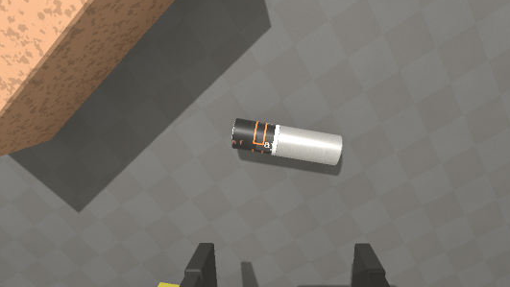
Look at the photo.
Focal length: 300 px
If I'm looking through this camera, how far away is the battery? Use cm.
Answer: 13.4
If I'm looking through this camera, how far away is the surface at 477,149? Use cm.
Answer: 14.8
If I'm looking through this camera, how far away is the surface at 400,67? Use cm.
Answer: 13.5
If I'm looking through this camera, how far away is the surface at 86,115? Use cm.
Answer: 14.6
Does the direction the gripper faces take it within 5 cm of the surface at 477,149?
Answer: nope
